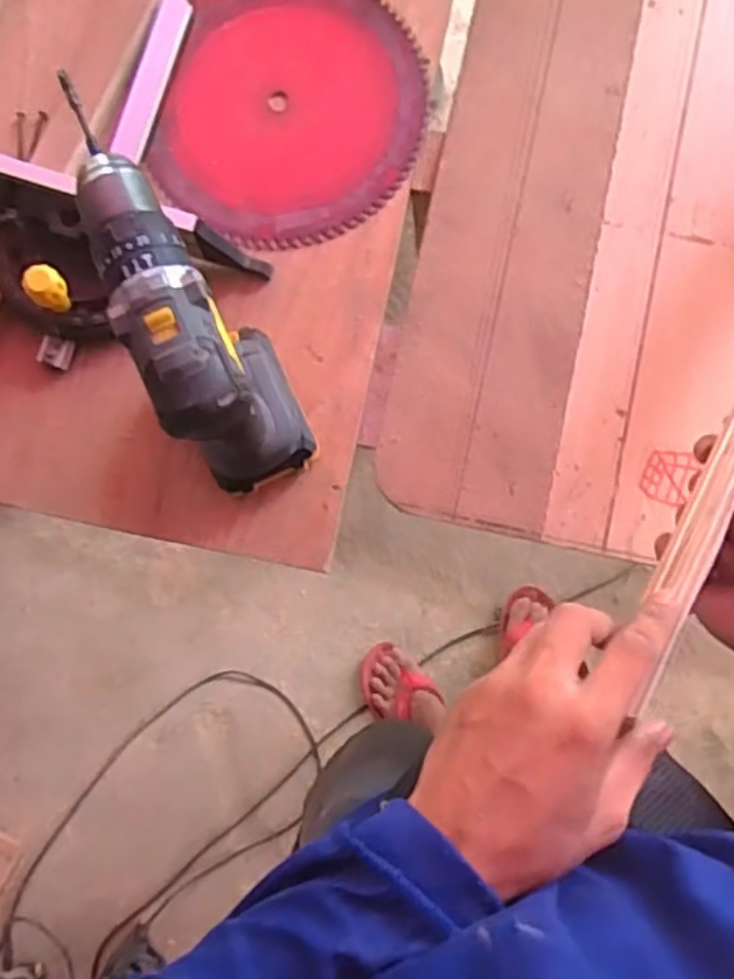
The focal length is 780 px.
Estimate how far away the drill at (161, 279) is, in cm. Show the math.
Endpoints: (59, 70), (265, 482)
True span ≈ 29.9 cm
Span in the image = sqrt((265 - 59)^2 + (482 - 70)^2) = 461 px
Depth = focal length * true span / span in the image = 780 * 29.9 / 461 = 50.6 cm
